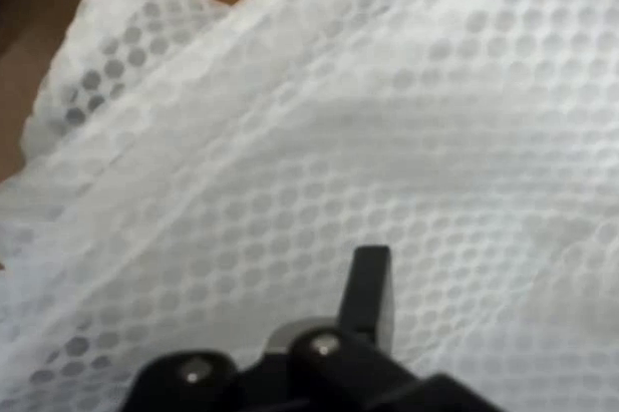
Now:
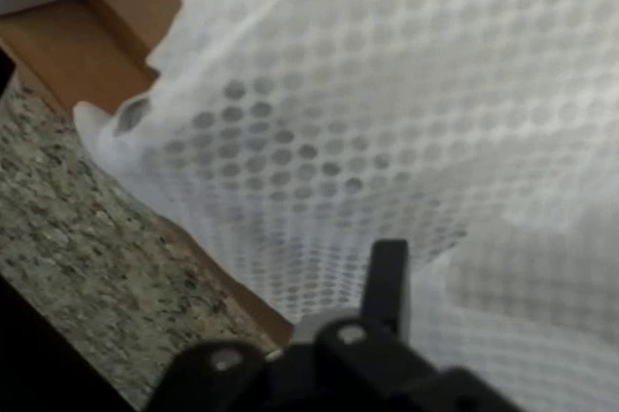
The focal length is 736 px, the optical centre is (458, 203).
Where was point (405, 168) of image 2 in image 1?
out of view
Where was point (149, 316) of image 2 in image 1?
out of view
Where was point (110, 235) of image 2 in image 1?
out of view
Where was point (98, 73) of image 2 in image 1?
out of view
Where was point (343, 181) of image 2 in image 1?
out of view
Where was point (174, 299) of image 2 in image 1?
out of view
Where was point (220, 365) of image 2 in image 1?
on the gripper
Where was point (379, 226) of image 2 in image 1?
out of view
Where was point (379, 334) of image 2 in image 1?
on the gripper
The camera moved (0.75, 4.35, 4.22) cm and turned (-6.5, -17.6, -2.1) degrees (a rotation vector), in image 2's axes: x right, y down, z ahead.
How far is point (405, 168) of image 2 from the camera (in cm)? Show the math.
Same point in image 1: out of view, so can't triangulate
Estimated depth ≈ 18.3 cm
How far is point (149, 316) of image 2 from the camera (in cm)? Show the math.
Same point in image 1: out of view, so can't triangulate
Estimated depth ≈ 44.0 cm
